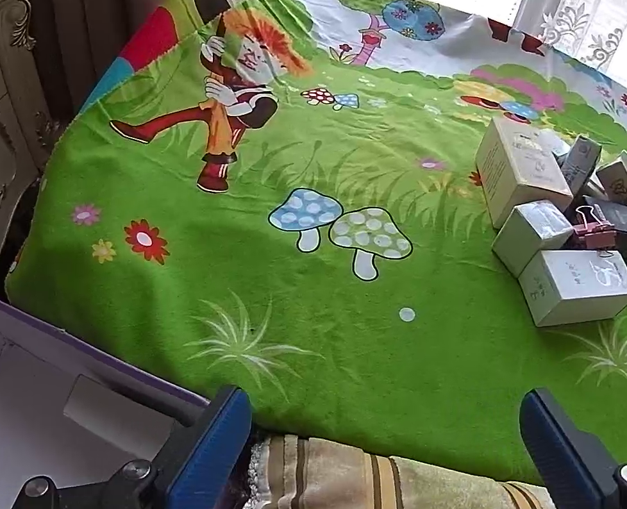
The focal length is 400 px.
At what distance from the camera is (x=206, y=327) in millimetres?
227

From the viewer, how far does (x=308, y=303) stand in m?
0.239

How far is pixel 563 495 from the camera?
0.062m

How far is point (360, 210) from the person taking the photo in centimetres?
29.4

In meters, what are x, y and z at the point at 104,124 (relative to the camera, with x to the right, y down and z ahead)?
(-0.172, -0.106, 0.277)

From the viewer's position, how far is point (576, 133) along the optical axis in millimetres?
433

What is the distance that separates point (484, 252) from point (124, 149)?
28.9cm

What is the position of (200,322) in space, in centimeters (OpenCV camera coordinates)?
(-6.9, 4.0, 22.8)

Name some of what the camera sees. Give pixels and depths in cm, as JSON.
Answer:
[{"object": "counter", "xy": [327, 300], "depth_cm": 24.1}, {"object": "white carton", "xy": [118, 413], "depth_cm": 23.0}]

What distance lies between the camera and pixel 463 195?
0.317 m

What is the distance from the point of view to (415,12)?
53.3cm

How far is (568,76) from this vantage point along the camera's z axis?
0.491 m

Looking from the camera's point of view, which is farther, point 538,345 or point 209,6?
point 209,6

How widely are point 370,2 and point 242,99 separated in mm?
331

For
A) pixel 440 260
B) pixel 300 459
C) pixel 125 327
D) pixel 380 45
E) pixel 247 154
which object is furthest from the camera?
pixel 380 45

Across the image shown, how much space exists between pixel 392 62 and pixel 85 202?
0.426 meters

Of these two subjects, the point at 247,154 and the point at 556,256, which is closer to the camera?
the point at 556,256

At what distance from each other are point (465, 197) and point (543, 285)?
4.49 inches
